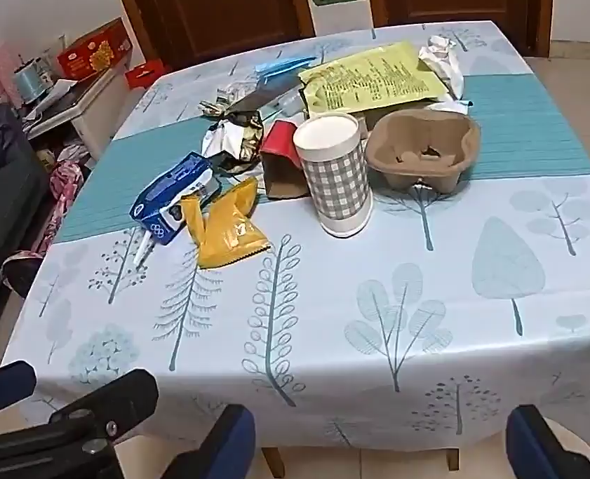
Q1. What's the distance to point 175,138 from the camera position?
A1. 59.7 cm

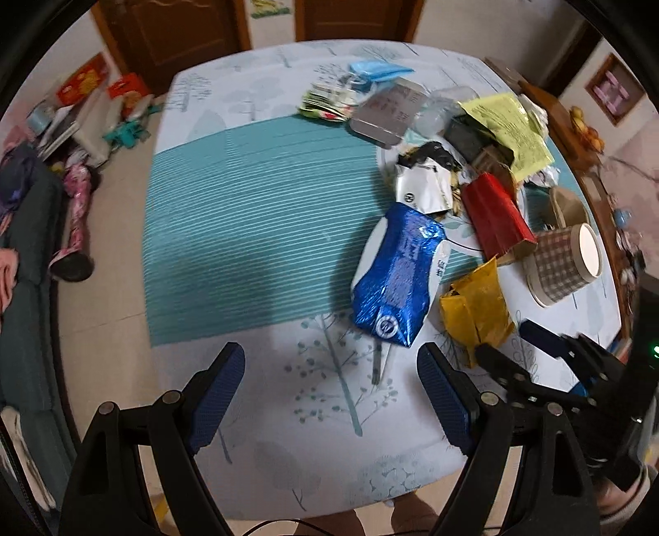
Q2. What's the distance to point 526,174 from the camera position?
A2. 20.0 cm

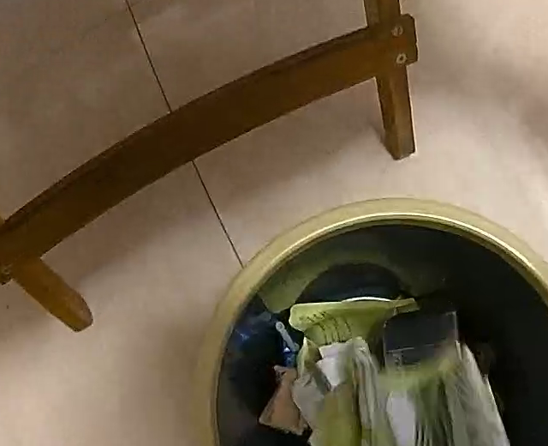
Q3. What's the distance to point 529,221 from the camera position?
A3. 52.3 cm

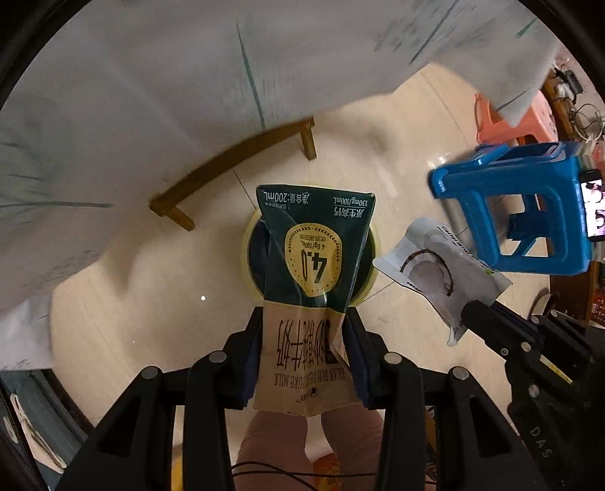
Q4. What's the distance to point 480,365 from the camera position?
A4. 74.6 cm

